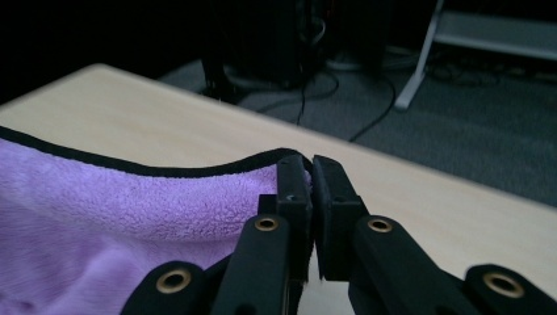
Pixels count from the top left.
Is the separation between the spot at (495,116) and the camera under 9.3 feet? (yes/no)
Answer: yes
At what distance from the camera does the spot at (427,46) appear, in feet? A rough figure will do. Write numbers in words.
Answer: five feet
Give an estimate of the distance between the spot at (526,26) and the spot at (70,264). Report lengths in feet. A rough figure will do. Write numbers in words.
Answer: six feet
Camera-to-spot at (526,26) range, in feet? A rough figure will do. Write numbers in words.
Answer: five feet
